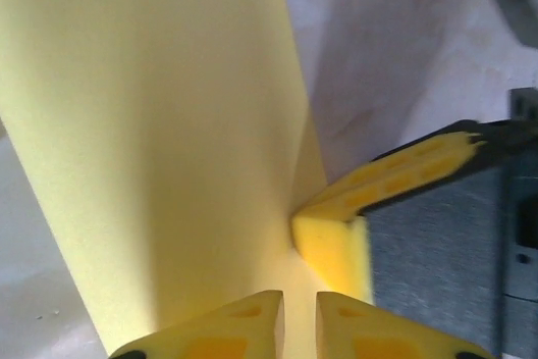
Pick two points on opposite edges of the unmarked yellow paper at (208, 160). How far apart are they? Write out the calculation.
Real size ≈ 8.8 cm
Edges: (20, 160), (319, 160)
Size in the image = 319 − 20 = 299 px
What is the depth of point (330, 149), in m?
0.15
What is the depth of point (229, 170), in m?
0.12
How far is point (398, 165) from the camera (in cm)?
13.1
